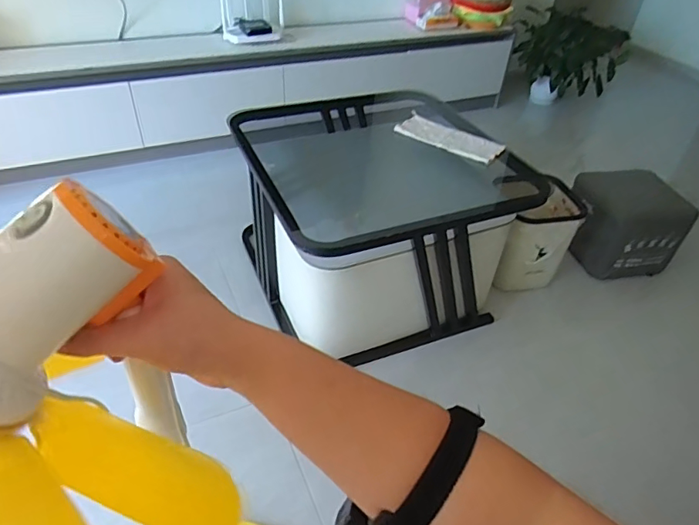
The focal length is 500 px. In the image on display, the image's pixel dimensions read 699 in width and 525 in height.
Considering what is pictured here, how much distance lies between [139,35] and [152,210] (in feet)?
2.319

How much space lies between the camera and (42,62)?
5.815 ft

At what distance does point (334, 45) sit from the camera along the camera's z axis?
205.3 cm

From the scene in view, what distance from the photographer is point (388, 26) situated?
2080 mm

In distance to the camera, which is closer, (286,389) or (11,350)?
(11,350)

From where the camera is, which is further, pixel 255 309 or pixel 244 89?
pixel 244 89

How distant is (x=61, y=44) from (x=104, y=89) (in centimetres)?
25.4

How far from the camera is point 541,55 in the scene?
7.603ft

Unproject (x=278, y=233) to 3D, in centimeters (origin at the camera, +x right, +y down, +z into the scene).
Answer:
(-17.7, -7.3, 125.1)

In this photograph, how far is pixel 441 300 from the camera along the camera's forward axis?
1.255 meters

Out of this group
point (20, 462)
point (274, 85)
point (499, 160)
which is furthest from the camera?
point (274, 85)

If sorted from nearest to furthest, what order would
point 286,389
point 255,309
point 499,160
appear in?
point 286,389 → point 499,160 → point 255,309

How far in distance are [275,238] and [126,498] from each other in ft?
3.080

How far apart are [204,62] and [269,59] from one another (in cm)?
27.9

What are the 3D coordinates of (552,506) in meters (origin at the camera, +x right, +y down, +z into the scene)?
(0.115, 0.139, 0.284)

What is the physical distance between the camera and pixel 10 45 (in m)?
1.693

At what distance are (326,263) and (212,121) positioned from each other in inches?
49.19

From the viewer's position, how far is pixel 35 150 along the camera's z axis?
1.780m

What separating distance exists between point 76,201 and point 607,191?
56.41 inches

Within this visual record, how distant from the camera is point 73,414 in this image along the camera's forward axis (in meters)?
0.348

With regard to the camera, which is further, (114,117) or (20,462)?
(114,117)

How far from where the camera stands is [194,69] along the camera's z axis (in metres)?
1.959

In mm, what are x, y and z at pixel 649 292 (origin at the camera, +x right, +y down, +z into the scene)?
(941, 93, 1564)
